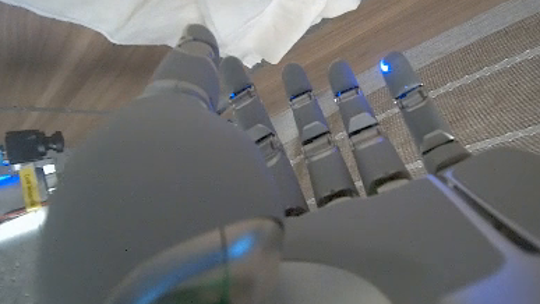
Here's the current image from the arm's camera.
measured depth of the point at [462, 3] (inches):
18.1
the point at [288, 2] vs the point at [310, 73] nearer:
point at [288, 2]
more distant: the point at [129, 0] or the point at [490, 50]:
point at [490, 50]
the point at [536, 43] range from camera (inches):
18.0
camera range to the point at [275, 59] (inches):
16.4
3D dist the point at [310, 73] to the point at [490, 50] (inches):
12.2
